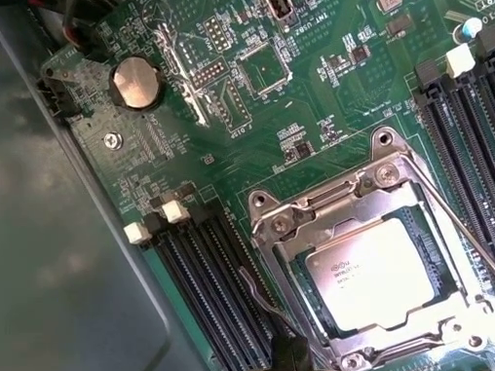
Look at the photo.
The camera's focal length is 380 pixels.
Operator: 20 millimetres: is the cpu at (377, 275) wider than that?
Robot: Yes.
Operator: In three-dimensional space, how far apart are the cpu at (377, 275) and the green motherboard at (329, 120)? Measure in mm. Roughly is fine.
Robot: 65 millimetres.
